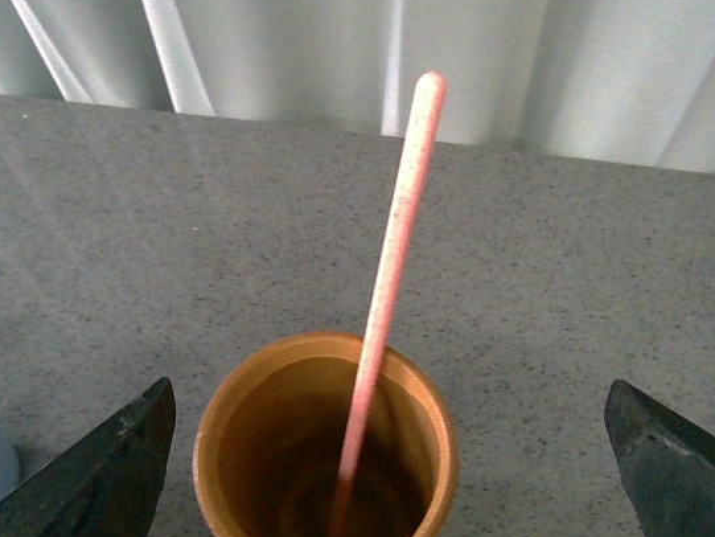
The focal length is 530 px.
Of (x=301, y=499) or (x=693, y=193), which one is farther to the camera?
(x=693, y=193)

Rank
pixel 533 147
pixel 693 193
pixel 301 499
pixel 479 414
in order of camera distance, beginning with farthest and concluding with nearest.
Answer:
pixel 533 147 > pixel 693 193 > pixel 479 414 > pixel 301 499

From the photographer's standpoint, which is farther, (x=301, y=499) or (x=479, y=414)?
(x=479, y=414)

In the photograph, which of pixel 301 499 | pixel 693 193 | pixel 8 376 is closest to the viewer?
pixel 301 499

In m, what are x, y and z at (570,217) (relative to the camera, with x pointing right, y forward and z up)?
(0.159, 0.399, 0.038)

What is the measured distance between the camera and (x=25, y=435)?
30.2 cm

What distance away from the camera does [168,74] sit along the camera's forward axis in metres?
0.47

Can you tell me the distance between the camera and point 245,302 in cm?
35.7

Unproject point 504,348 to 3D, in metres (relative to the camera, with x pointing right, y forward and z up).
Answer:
(0.091, 0.330, -0.050)

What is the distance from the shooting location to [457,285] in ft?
1.19

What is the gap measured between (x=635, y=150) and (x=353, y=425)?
14.10 inches

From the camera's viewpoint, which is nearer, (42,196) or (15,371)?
(15,371)

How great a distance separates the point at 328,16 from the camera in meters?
0.42

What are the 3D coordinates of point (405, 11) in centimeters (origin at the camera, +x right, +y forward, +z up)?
(3.3, 37.0, 18.0)

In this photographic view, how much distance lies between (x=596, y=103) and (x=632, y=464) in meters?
0.38

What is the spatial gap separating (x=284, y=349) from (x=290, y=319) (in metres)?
0.17

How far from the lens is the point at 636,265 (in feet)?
1.21

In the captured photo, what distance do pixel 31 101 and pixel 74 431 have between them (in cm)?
38.6

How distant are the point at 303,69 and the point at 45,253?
0.26 meters

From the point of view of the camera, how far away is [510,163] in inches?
17.31

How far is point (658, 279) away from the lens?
14.24 inches

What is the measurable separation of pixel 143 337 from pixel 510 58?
0.34 metres

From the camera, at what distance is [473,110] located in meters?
0.44
